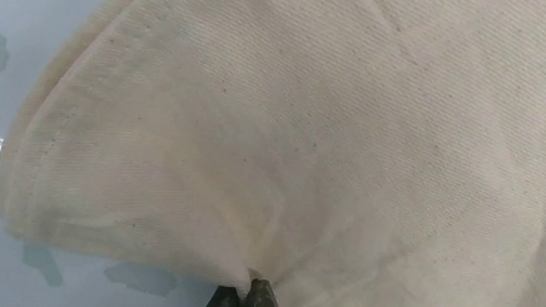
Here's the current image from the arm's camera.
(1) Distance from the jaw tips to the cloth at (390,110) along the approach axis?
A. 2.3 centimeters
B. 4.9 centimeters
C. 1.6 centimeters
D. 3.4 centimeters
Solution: D
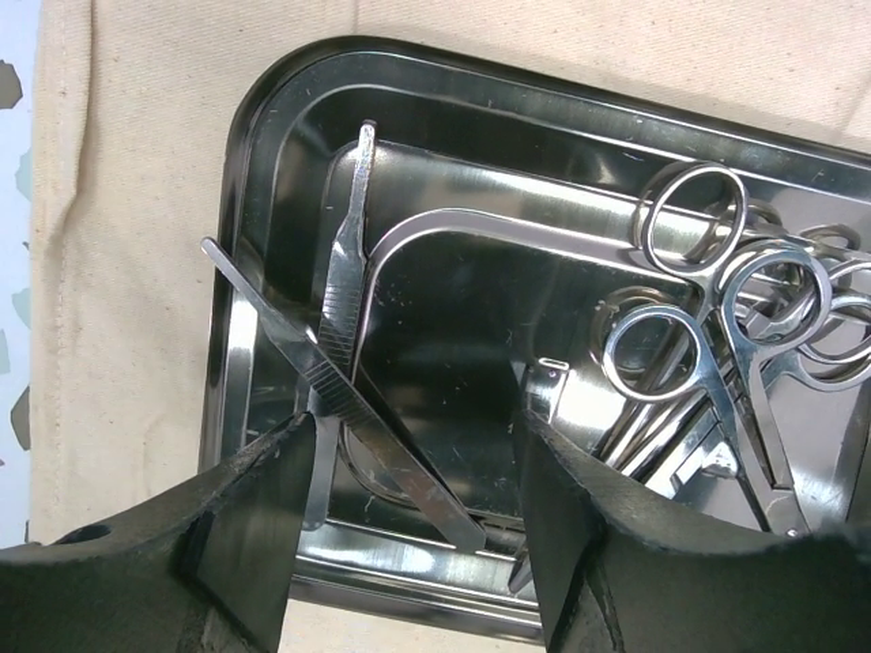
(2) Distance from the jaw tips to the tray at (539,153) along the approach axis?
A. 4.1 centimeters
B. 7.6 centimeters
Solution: A
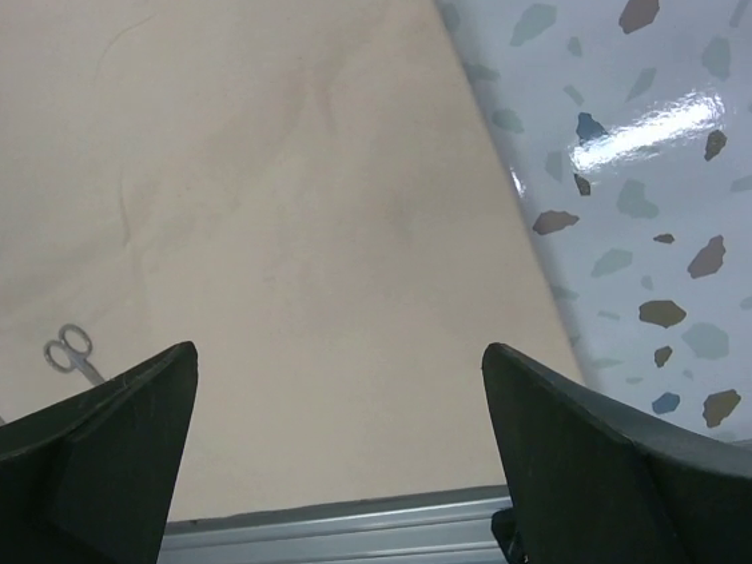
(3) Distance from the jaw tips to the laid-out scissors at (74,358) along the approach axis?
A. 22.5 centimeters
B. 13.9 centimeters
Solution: B
